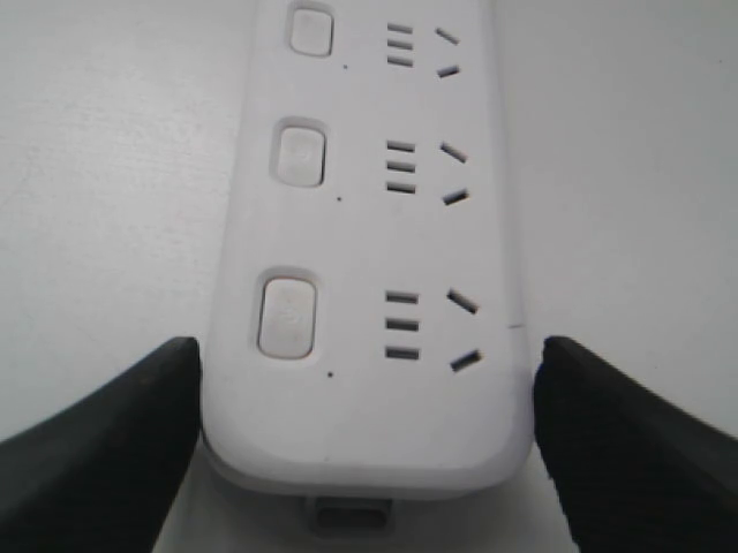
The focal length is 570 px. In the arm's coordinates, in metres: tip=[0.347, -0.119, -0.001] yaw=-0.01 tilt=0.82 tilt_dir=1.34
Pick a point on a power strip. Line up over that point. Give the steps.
Power strip: pixel (370, 426)
Going straight down, the gripper lands at: (374, 402)
Gap right in the image ≈ -0.003 m
Gap up in the image ≈ -0.006 m
Image right, in the arm's axes = (cos(yaw), sin(yaw)) = (cos(-0.01), sin(-0.01)) = (1.000, -0.010)
Image up, in the arm's axes = (-sin(yaw), cos(yaw)) = (0.010, 1.000)
Move = gap right * image right + gap up * image up = -0.003 * (1.000, -0.010) + (-0.006) * (0.010, 1.000) = (-0.003, -0.006) m
Target = tip + move = (0.347, -0.119) + (-0.003, -0.006) = (0.344, -0.125) m
Distance to move = sqrt((-0.003)^2 + (-0.006)^2) = 0.007 m
Lined up before moving (within 0.02 m)? 0.007 < 0.02, so yes
